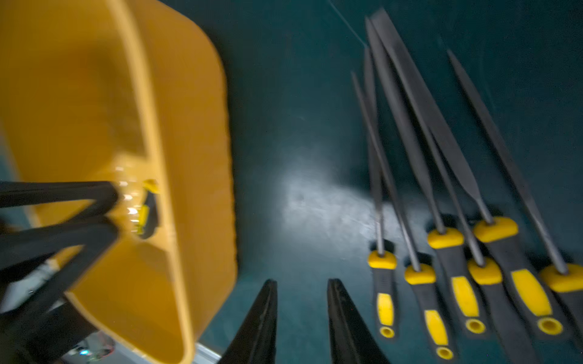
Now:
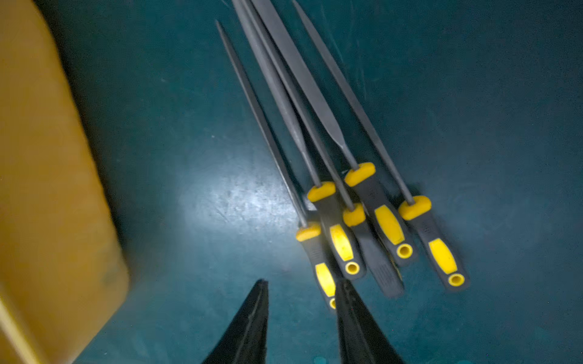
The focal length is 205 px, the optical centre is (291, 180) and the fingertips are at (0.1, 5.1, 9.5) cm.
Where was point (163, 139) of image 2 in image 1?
[290, 164]
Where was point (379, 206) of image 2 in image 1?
[519, 269]
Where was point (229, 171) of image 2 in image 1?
[343, 201]
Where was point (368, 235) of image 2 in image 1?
[500, 297]
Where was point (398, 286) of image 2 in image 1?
[535, 360]
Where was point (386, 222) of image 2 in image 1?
[526, 288]
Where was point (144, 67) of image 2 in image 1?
[287, 106]
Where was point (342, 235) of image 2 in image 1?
[467, 289]
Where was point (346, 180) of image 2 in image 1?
[477, 234]
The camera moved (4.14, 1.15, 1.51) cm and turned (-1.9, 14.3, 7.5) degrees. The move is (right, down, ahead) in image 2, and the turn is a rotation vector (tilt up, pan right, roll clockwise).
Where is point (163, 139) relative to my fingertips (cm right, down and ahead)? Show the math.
Match in image 1: (290, 164)
Lens distortion: small
With the camera's turn undone = (290, 164) rotated by (1.9, -14.3, -7.5) degrees = (235, 160)
Parallax in x = 235 - 163 = 72 px
Pixels from centre = 235 - 291 = -56 px
Depth = (focal length * move right - pixels from centre * move ahead) / parallax = (205 * 4.14 - (-56) * 1.51) / 72 = (848.7 - (-84.56)) / 72 = 933.26 / 72 = 13.0 cm
Right of the camera ~ -8.2 cm
Down from the camera ~ -2.4 cm
From the fingertips = (right, down, depth) - fingertips = (-8.2, -2.4, 13.0) - (0.1, 5.1, 9.5) = (-8.3, -7.5, 3.5) cm
Between the fingers? no
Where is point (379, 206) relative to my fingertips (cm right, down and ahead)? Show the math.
Match in image 1: (519, 269)
Lens distortion: small
With the camera's turn undone = (519, 269) rotated by (1.9, -14.3, -7.5) degrees = (433, 223)
Parallax in x = 433 - 379 = 54 px
Pixels from centre = 433 - 291 = 142 px
Depth = (focal length * move right - pixels from centre * move ahead) / parallax = (205 * 4.14 - 142 * 1.51) / 54 = (848.7 - 214.42) / 54 = 634.28 / 54 = 11.7 cm
Right of the camera = (x - centre x) * depth / focal length = (379 - 291) * 11.7 / 205 = 5.0 cm
Down from the camera = (y - centre y) * depth / focal length = (206 - 180) * 11.7 / 205 = 1.5 cm
From the fingertips = (right, down, depth) - fingertips = (5.0, 1.5, 11.7) - (0.1, 5.1, 9.5) = (4.9, -3.6, 2.2) cm
Between the fingers? no
